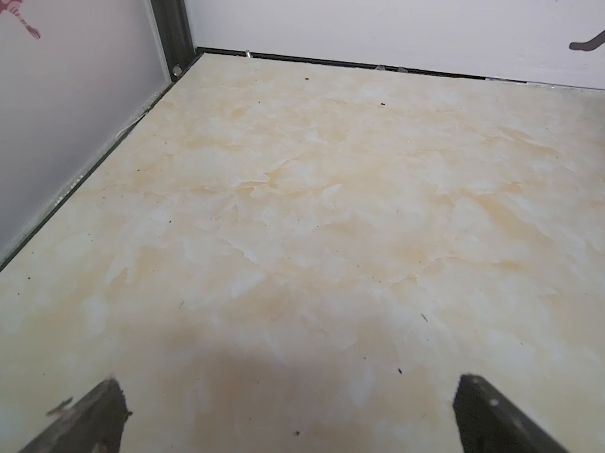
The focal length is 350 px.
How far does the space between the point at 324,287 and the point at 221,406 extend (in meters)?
0.08

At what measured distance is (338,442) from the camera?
0.16m

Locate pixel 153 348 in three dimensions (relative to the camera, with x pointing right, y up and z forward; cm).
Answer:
(-8.0, -6.0, 18.6)

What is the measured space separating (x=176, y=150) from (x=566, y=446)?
29.9 cm

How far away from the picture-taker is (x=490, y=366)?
0.18 metres

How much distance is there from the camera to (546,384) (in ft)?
0.59

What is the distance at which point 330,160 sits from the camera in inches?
11.23

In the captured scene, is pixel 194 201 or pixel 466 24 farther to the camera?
pixel 466 24

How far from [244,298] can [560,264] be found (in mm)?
196

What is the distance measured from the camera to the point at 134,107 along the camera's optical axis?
38.7 centimetres

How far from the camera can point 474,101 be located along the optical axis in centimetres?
34.5

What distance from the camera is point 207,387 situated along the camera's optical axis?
0.17 metres

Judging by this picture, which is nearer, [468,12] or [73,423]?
[73,423]

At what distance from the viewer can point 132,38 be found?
0.37 meters

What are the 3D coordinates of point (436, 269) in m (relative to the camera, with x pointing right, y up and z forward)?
(0.083, -0.024, 0.220)

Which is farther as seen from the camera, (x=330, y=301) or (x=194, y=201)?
(x=194, y=201)

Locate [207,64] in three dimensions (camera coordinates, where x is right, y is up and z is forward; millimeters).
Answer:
(-112, 180, 394)

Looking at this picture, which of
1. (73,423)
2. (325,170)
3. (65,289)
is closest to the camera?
(73,423)

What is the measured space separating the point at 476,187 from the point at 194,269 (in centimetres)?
21.2

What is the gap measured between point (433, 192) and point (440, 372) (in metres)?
0.13

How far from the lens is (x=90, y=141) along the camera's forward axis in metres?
0.34

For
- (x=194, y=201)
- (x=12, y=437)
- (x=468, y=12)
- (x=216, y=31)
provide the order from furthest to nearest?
(x=216, y=31) → (x=468, y=12) → (x=194, y=201) → (x=12, y=437)

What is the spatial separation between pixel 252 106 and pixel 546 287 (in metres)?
0.27
